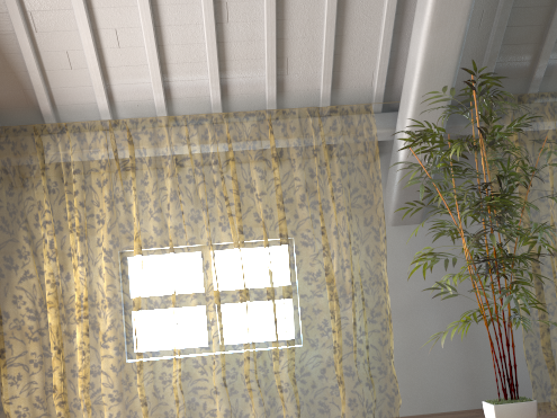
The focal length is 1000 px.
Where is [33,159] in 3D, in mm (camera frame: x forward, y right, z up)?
(16334, -3903, 784)

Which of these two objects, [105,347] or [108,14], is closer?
[108,14]

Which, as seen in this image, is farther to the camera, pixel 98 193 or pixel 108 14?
pixel 98 193

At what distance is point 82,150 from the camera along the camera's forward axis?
15875 millimetres

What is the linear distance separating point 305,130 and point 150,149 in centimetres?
256

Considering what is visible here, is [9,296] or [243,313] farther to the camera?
[243,313]

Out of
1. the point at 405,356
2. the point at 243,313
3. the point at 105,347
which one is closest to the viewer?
the point at 405,356

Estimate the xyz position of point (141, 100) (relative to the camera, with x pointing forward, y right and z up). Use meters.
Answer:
(7.85, -1.05, 0.83)

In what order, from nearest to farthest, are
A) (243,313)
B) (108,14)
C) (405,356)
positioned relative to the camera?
(108,14)
(405,356)
(243,313)

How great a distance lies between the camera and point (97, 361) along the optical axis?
15778 mm

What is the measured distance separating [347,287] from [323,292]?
1.90ft

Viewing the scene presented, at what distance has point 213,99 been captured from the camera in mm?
7798

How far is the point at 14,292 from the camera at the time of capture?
16.4 meters

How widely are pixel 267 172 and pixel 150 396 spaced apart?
12.4ft

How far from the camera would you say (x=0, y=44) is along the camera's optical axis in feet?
23.6

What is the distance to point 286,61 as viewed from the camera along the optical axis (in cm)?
759

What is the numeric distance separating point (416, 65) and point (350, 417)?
7681 millimetres

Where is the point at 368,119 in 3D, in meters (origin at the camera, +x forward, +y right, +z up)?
(14.12, 1.28, 1.26)

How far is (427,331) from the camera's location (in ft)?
28.2

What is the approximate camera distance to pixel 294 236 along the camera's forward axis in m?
14.6

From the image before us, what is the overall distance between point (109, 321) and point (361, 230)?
423 cm

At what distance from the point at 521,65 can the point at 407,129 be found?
1163mm

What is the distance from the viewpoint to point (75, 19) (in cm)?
705
